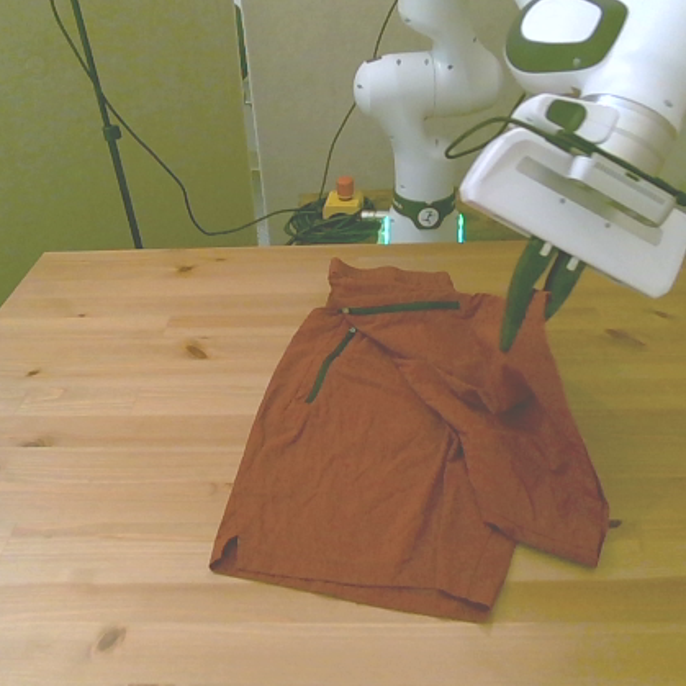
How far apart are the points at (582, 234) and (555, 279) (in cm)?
4.2
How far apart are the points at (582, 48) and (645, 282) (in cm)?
20.2
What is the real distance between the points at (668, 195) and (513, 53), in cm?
18.4
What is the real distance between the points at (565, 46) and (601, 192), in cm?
12.5
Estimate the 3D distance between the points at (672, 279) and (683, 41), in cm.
18.9
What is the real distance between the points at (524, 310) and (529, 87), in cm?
21.0
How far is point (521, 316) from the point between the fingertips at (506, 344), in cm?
2.9
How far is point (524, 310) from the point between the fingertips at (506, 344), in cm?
3.5
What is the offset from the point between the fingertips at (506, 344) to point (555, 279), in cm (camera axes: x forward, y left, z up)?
-1.5, -3.8, 5.7
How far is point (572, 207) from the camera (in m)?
0.531
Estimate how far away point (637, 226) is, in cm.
53.7
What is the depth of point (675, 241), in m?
0.536
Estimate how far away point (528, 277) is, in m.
0.542
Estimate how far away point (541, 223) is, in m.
0.531
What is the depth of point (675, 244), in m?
0.537
